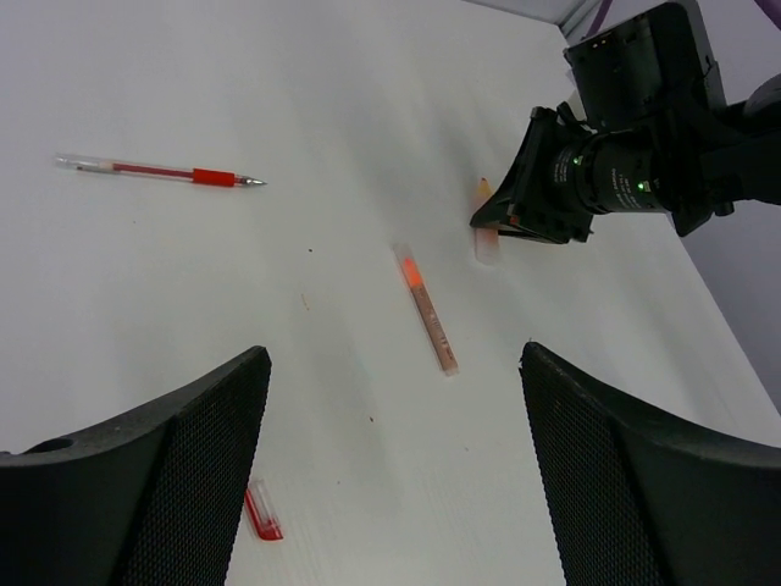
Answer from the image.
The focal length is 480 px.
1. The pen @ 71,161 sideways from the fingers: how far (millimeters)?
left: 213 mm
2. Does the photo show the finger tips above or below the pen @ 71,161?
below
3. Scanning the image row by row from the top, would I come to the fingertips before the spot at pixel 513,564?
yes
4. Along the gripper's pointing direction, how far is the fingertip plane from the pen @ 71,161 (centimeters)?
18.7 cm
